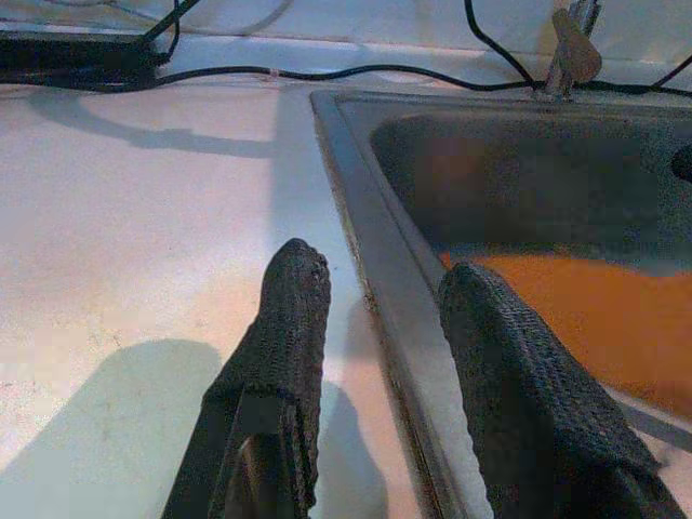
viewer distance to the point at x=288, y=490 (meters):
0.061
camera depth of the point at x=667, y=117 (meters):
0.453
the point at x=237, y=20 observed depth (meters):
0.422
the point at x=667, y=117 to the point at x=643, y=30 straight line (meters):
0.124
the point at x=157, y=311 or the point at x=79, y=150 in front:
point at x=157, y=311
